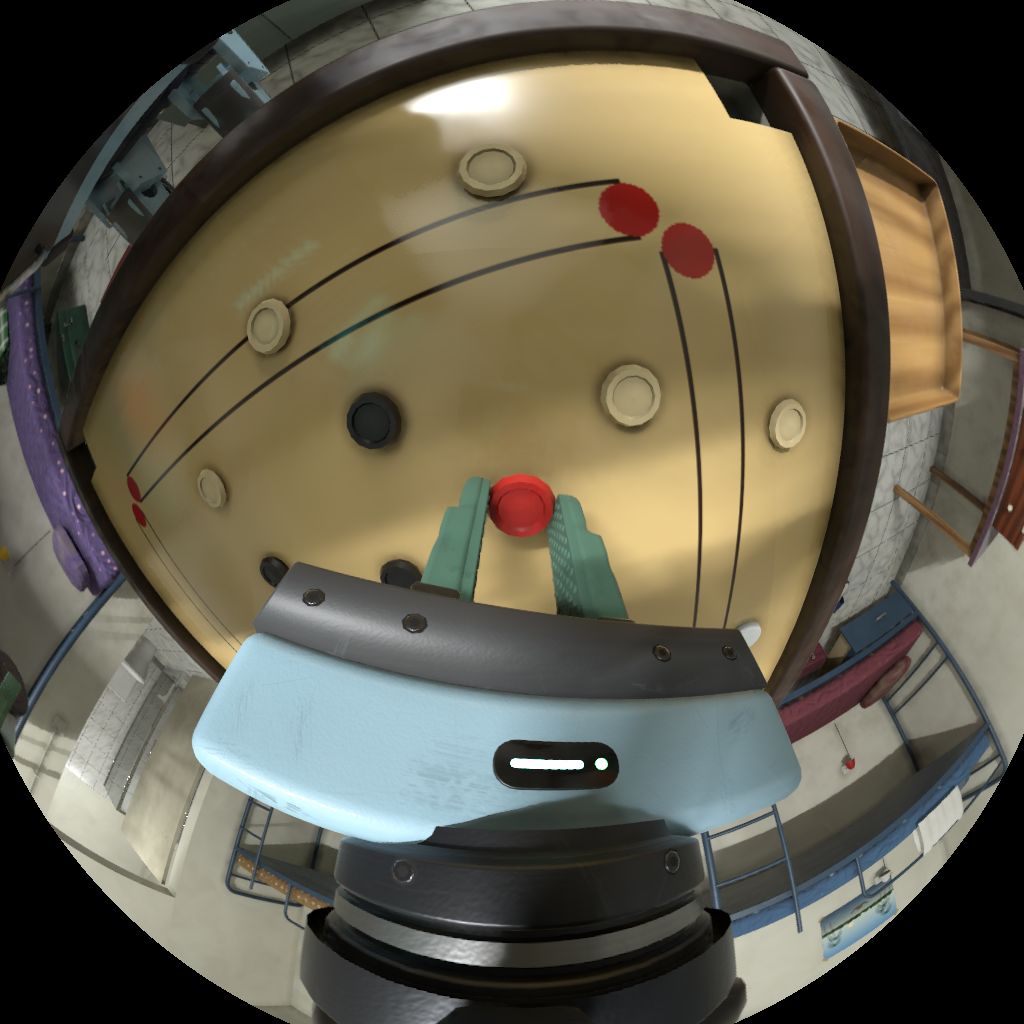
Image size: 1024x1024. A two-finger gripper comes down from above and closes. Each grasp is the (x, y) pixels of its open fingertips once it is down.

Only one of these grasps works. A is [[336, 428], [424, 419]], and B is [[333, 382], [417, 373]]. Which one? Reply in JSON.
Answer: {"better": "A", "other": "slips"}

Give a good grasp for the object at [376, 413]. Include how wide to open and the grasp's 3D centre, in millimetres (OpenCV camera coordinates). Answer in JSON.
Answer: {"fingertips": [[350, 377], [405, 459]], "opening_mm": 52, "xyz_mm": [-69, -48, 159]}

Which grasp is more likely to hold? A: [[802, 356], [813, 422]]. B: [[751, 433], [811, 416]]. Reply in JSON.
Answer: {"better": "B", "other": "misses"}

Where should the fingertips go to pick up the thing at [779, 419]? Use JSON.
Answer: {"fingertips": [[768, 461], [796, 383]]}

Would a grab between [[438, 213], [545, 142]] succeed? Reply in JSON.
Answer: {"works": true}

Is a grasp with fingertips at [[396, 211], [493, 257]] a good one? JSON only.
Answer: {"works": false, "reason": "misses"}

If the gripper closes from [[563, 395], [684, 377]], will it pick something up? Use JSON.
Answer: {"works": true}

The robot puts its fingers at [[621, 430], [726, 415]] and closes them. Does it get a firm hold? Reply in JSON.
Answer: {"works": false, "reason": "slips"}

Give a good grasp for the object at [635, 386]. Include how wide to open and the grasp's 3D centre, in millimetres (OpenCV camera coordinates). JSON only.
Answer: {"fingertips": [[600, 437], [655, 349]], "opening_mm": 53, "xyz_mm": [57, -58, 150]}

